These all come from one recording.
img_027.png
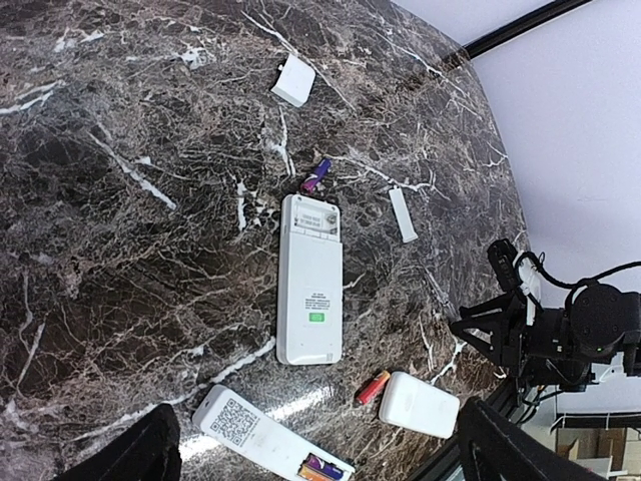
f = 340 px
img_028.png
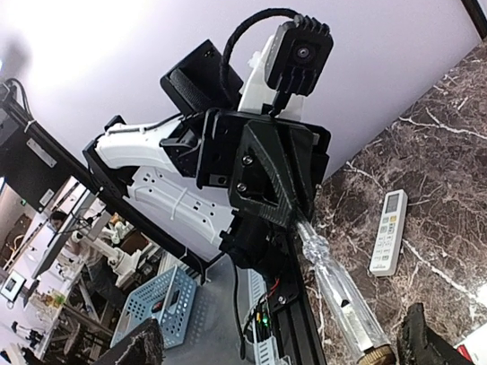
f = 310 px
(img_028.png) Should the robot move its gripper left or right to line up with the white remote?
right
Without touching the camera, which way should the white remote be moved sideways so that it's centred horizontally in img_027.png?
right
